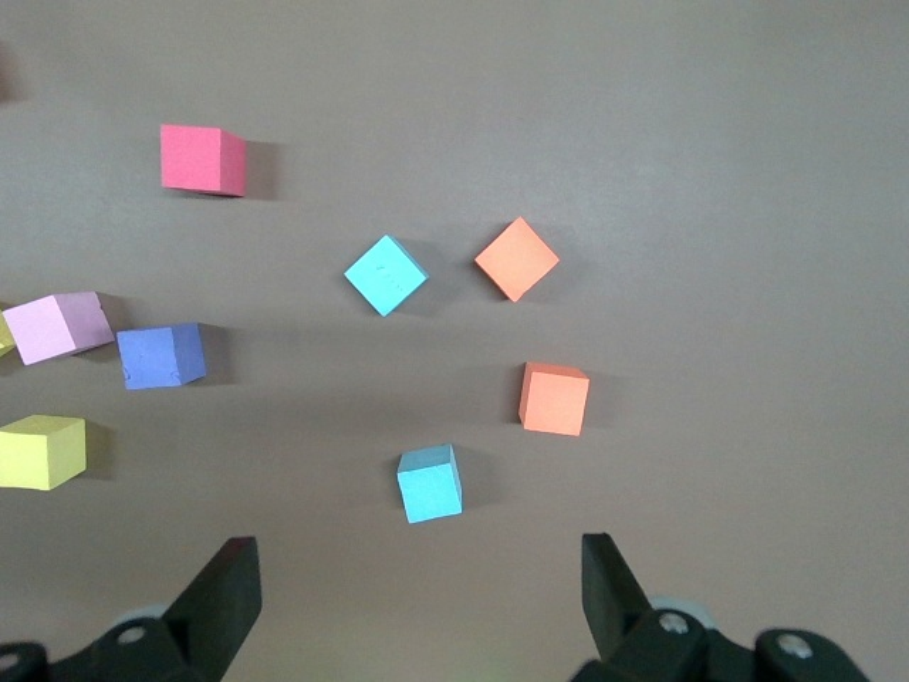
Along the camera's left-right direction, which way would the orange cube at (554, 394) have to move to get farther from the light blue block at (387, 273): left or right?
Right
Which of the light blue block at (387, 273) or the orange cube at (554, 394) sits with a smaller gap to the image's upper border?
The light blue block
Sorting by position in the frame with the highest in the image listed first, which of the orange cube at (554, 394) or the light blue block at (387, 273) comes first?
The light blue block
